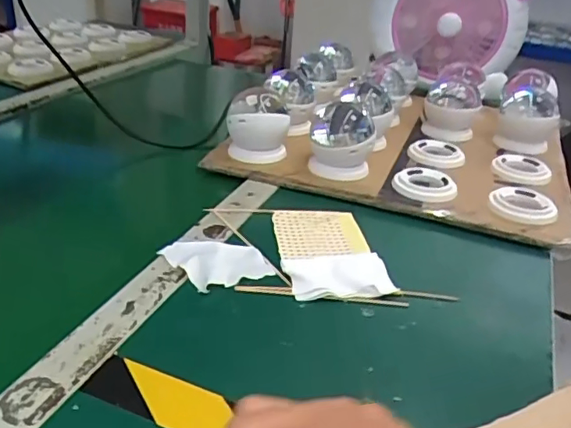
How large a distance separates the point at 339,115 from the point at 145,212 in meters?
0.736

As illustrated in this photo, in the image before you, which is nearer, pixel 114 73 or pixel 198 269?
pixel 198 269

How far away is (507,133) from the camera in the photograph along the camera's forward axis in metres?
0.799

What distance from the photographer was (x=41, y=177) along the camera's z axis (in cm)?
122.9

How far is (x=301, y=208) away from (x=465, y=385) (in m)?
0.344

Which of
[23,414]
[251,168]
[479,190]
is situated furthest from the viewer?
[479,190]

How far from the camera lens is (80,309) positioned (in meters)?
1.409

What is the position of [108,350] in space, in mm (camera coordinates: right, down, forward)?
(-129, 100, 409)

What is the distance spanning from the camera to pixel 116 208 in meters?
1.335

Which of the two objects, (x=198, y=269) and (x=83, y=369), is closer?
(x=83, y=369)

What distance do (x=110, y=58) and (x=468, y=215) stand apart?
0.907 m

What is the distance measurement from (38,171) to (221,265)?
2.798 ft

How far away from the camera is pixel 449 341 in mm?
726

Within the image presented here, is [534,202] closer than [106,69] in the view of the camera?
Yes

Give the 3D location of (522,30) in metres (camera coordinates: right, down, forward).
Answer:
(0.443, -0.343, 1.069)

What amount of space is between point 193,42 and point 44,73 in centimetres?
62.8

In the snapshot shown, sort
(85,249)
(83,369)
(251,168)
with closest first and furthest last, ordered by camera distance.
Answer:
(83,369)
(251,168)
(85,249)

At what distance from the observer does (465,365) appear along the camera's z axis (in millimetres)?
746

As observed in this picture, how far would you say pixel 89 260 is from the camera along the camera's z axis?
1.353m

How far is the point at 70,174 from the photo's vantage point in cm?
121.3

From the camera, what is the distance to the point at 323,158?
2.210ft

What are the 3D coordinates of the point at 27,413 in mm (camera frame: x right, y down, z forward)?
(-164, 127, 353)

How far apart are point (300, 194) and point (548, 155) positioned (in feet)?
1.328
